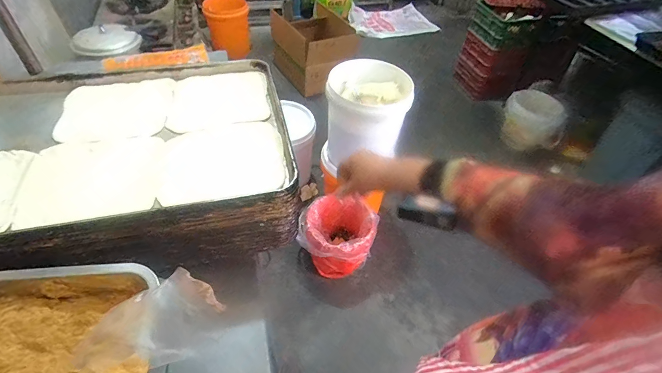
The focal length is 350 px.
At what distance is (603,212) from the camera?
239mm

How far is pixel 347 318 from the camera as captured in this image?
136.2 centimetres

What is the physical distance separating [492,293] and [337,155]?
0.86 m

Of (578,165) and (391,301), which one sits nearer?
(391,301)

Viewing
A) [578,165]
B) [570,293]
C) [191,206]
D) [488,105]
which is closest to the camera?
[570,293]

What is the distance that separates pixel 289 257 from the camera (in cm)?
146.6

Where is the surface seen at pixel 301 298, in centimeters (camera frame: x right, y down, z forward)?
(-11.6, 44.0, 138.1)

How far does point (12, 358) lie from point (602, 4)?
8.483 ft

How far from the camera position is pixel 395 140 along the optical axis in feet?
3.88

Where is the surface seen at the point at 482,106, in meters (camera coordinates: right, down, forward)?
(1.139, -0.602, 2.631)

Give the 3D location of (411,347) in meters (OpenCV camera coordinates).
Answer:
(0.298, 0.597, 1.302)

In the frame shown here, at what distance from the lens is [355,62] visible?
132.7 centimetres

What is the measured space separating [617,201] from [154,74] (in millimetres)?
801

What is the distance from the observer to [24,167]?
556 millimetres

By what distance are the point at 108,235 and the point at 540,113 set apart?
7.033 feet

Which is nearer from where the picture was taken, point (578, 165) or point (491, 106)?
point (578, 165)

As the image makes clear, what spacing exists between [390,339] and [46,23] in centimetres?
214.0

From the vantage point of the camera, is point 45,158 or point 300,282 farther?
point 300,282

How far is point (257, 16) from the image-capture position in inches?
103.29

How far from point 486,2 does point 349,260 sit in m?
2.03

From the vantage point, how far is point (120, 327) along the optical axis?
0.40 metres

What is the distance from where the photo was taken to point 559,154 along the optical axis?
2202 millimetres

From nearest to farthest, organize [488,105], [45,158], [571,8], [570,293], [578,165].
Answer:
[570,293] < [45,158] < [571,8] < [578,165] < [488,105]
